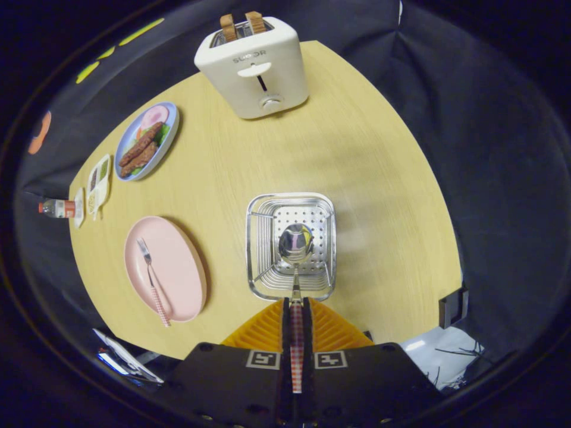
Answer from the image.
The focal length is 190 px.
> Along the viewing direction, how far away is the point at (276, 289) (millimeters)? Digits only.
249
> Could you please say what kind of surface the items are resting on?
They are resting on a light wood-coloured tabletop.
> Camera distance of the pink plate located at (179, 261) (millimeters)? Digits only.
277
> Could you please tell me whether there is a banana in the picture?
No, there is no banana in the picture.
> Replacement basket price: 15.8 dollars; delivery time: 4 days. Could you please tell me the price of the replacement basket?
15.8 dollars
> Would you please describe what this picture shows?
A robot gripper holds a utensil with a checkered handle over a metal basket, with a toaster, plates and food nearby.
